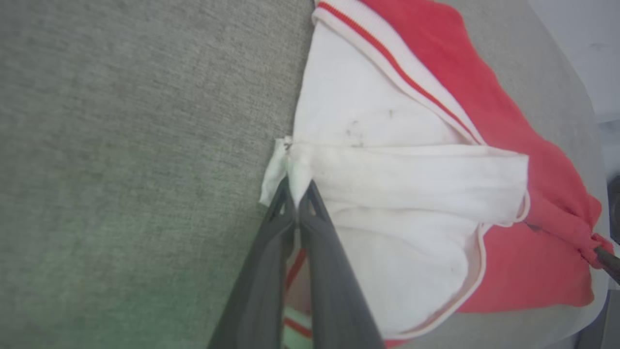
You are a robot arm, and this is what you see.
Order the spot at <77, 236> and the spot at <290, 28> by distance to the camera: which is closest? the spot at <77, 236>
